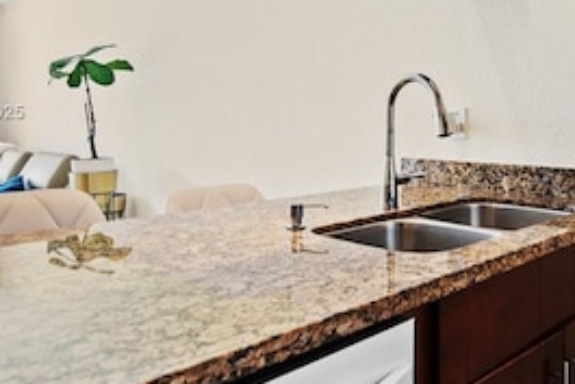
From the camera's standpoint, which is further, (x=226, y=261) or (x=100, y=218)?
(x=100, y=218)

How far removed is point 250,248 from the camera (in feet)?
4.36

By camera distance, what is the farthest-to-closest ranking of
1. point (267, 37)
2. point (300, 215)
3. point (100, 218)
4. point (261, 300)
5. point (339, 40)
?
point (267, 37) → point (339, 40) → point (100, 218) → point (300, 215) → point (261, 300)

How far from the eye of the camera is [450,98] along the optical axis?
2220 millimetres

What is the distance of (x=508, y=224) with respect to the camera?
190 cm

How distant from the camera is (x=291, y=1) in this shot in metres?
2.98

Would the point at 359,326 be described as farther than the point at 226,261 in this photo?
No

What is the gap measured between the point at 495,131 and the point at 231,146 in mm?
1813

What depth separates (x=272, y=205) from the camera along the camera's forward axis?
6.35ft

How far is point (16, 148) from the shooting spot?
669 centimetres

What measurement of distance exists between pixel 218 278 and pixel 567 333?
2.92 feet

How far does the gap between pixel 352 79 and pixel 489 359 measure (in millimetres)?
1712

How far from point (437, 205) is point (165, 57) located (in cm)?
280

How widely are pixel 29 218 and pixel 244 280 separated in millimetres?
1306

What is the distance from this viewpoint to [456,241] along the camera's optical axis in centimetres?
166

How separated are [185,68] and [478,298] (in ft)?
10.4

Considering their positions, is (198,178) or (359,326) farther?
(198,178)

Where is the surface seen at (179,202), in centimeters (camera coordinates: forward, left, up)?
(235, 37, -3)

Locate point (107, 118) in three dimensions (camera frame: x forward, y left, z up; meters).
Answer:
(4.98, 1.32, 0.61)

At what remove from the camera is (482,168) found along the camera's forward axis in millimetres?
2128

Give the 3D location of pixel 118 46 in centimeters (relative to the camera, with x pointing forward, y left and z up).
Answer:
(478, 122, 113)

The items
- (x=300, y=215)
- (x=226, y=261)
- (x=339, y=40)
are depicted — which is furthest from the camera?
(x=339, y=40)

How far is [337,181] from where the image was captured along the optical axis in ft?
9.19
